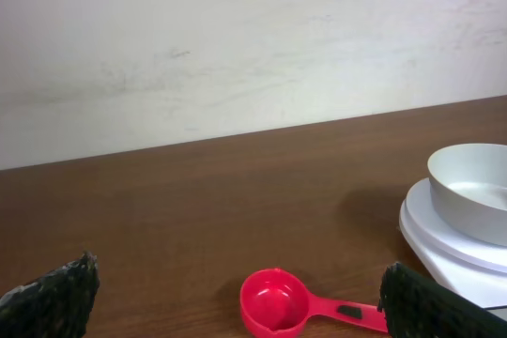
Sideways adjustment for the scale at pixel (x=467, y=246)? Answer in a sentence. I need to move sideways to line up with the scale at pixel (x=467, y=246), and the move is 19.6 cm right.
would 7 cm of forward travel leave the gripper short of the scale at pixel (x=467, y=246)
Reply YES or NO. YES.
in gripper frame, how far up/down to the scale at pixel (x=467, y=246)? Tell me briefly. It's 10.6 cm down in the gripper's frame.
